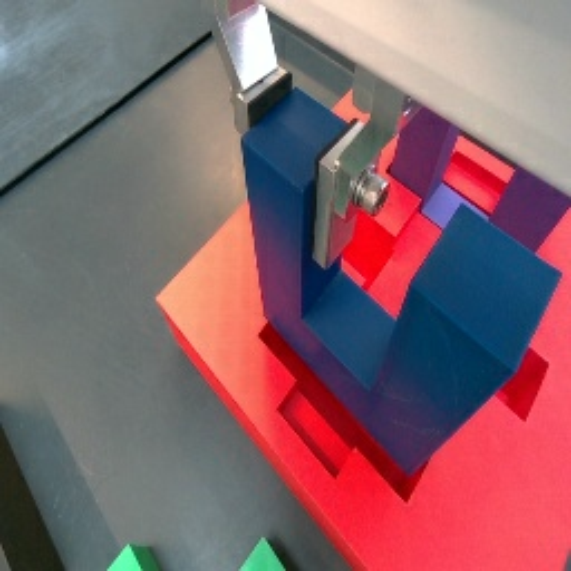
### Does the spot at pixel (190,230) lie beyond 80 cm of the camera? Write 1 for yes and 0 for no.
0

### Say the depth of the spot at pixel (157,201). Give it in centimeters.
32.4 cm

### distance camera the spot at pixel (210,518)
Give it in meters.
0.219 m

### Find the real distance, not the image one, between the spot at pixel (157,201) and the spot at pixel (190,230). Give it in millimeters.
44 mm

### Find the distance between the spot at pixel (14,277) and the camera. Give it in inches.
11.7 in

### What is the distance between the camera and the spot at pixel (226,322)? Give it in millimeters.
213 mm

